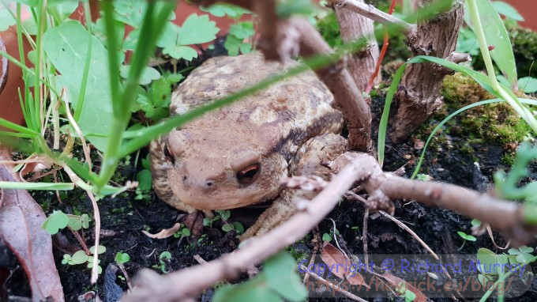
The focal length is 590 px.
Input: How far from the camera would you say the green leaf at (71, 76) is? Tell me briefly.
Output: It's 16.4 cm away.
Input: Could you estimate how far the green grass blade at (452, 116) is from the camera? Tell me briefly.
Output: The green grass blade at (452, 116) sits about 17.7 cm away.
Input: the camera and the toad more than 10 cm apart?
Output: Yes.
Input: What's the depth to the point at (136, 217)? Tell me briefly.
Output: 19.2 cm from the camera.
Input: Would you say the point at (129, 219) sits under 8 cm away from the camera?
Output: No.
